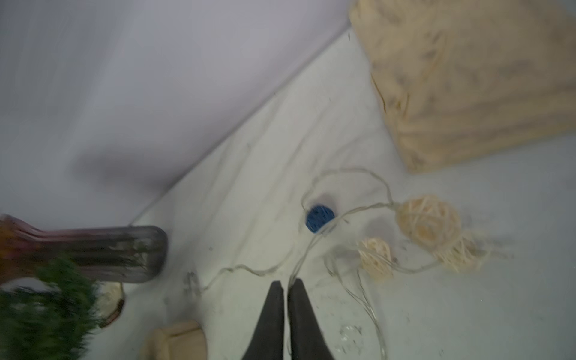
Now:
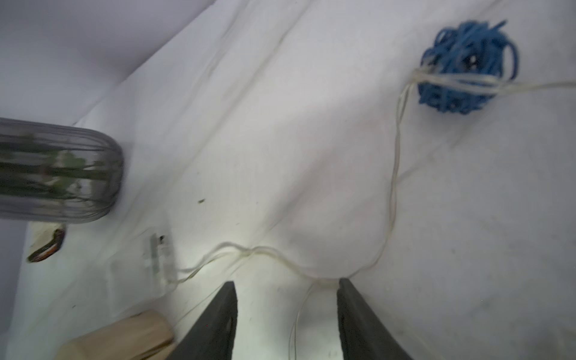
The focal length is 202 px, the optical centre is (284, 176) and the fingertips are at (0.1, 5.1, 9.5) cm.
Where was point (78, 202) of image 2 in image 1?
[142, 269]
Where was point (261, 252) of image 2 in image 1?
[238, 267]
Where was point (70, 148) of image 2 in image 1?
[140, 237]
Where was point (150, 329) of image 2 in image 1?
[188, 322]
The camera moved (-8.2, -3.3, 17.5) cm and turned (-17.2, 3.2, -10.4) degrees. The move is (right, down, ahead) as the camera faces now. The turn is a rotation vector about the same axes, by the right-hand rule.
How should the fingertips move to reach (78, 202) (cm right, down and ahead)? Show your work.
In image 1: (142, 269)
Lens distortion: small
Without the rotation = (142, 269) rotated by (17.2, -3.2, 10.4) degrees = (126, 179)
Parallax in x = 126 - 78 = 48 px
Pixels from centre = 126 - 284 = -158 px
Depth = (focal length * move right - pixels from centre * move ahead) / parallax = (202 * (-8.2) - (-158) * 17.5) / 48 = (-1656.4 - (-2765)) / 48 = 1108.6 / 48 = 23.1 cm
Right of the camera ≈ -23.7 cm
Down from the camera ≈ 2.8 cm
From the fingertips = (right, down, depth) - fingertips = (-23.7, 2.8, 23.1) - (0.1, 5.1, 9.5) = (-23.8, -2.3, 13.6) cm
Is that point where the fingertips would close? no
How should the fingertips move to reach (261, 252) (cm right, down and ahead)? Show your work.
In image 1: (238, 267)
Lens distortion: small, but non-square pixels can throw off triangulation
Depth by eye ≈ 12.9 cm
Right of the camera ≈ -1.5 cm
Down from the camera ≈ 4.5 cm
From the fingertips = (right, down, depth) - fingertips = (-1.5, 4.5, 12.9) - (0.1, 5.1, 9.5) = (-1.6, -0.6, 3.4) cm
Is that point where the fingertips would close? no
